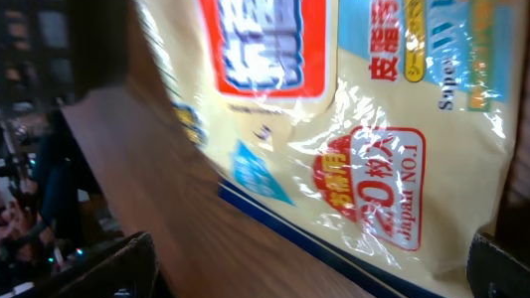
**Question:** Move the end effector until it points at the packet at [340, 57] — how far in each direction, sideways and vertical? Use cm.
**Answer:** Right by 0.9cm; up by 5.2cm.

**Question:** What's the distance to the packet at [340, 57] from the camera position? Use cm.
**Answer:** Approx. 9.4cm.

